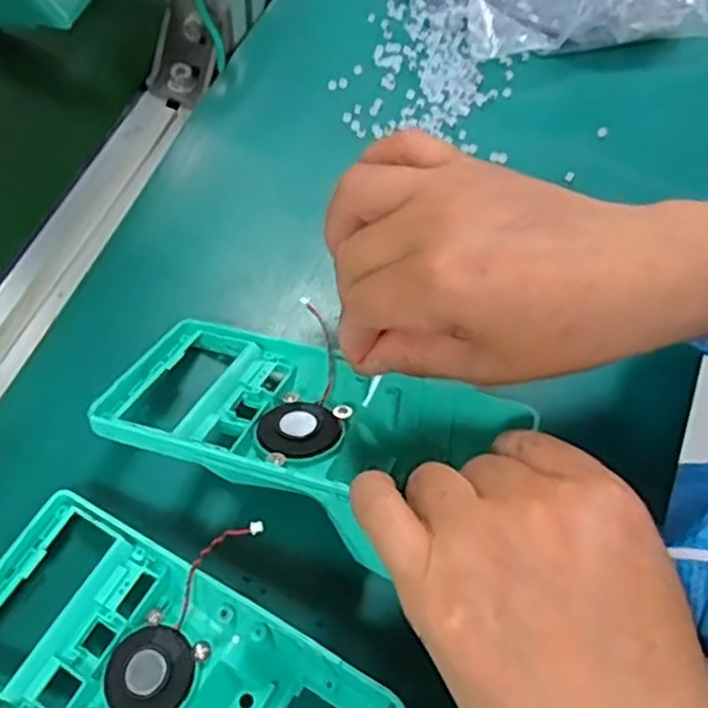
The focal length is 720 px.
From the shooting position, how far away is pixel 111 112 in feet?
1.368

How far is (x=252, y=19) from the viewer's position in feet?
1.437

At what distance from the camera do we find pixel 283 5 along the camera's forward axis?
454 millimetres

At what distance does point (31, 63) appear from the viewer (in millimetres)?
432

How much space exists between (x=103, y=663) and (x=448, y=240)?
0.202 metres

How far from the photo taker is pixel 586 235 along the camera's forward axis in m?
0.255

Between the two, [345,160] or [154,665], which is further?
[345,160]

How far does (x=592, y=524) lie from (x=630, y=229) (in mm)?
109

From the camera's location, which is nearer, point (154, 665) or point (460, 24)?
point (154, 665)

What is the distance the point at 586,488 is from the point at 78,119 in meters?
0.349

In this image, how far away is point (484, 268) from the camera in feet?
0.803

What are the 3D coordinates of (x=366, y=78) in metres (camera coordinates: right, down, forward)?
(0.007, -0.162, 0.436)

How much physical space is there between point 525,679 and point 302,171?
0.966 ft

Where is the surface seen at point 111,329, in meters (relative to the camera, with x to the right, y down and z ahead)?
(-0.119, -0.011, 0.349)

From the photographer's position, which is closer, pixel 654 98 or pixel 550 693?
pixel 550 693

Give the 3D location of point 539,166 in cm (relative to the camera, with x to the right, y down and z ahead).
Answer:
(10.5, -10.6, 42.2)

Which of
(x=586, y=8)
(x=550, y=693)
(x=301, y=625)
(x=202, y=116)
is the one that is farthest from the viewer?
(x=586, y=8)

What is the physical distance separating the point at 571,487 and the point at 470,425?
10.1cm

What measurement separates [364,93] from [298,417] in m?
0.220

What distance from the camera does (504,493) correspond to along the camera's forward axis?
0.224 metres

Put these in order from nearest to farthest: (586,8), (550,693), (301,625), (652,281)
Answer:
(550,693), (652,281), (301,625), (586,8)

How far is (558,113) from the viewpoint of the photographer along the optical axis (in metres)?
0.439

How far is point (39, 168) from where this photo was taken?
15.63 inches
